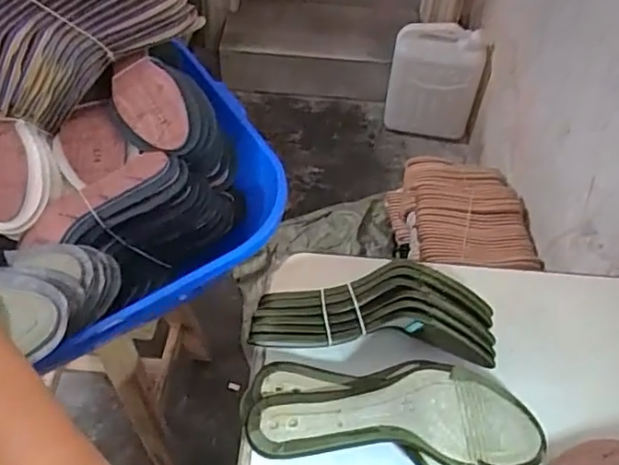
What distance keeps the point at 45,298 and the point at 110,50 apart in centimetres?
34.7

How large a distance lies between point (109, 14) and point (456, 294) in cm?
55.3

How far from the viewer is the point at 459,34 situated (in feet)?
5.619

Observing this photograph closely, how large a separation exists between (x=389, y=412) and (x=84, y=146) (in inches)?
20.06

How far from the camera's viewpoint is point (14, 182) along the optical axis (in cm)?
70.1

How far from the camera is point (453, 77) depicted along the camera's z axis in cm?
175.7

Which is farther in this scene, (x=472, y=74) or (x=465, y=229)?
(x=472, y=74)

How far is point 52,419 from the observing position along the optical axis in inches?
10.09

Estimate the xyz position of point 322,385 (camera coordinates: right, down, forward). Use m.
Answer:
(0.012, 0.142, 0.551)

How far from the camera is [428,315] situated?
543mm

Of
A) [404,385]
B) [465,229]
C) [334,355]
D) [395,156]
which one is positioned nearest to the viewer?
[404,385]

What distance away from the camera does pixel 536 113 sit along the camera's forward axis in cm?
136.7

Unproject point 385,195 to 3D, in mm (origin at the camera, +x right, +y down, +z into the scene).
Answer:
(219, -108, 1700)

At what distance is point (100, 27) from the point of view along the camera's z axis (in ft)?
2.471

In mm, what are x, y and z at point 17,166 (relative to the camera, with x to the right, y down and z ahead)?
(-348, -78, 702)

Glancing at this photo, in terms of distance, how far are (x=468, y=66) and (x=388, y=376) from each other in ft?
4.537

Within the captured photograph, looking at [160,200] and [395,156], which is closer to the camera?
[160,200]

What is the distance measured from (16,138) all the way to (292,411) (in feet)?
1.545

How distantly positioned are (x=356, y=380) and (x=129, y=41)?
52.2 cm

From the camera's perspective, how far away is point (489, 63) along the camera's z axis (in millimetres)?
1690

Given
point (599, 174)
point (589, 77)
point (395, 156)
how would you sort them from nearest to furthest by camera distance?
point (599, 174), point (589, 77), point (395, 156)

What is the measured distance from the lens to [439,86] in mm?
1792

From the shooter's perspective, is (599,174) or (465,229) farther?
(465,229)
